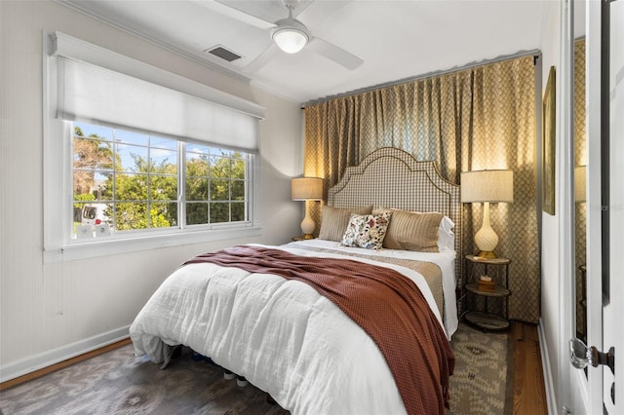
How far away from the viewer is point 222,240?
3.50 metres

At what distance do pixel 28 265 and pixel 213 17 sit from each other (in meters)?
2.26

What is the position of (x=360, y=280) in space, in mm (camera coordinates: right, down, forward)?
(271, 407, 1730)

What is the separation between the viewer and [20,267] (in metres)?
2.09

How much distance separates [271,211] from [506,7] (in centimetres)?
311

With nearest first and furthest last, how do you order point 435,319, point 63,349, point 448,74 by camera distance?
1. point 435,319
2. point 63,349
3. point 448,74

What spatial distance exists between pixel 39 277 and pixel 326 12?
2.82m

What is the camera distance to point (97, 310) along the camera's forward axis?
249 cm

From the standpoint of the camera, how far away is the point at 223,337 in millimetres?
1728

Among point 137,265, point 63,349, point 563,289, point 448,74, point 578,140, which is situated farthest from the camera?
point 448,74

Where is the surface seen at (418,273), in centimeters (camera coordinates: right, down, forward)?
(74, 46, 214)

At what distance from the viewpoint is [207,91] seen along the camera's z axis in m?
3.21

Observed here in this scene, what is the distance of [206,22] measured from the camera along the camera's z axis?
254cm

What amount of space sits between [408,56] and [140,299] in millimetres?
3432

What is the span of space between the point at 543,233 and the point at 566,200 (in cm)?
157

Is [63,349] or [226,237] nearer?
[63,349]

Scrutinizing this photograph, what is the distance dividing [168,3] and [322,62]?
1.50m

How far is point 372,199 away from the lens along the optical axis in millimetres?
3729

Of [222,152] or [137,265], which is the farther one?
[222,152]

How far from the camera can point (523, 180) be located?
298cm

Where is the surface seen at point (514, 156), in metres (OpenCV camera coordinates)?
(1.99, -0.50, 3.04)

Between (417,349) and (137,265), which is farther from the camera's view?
(137,265)

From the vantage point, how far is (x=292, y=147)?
175 inches
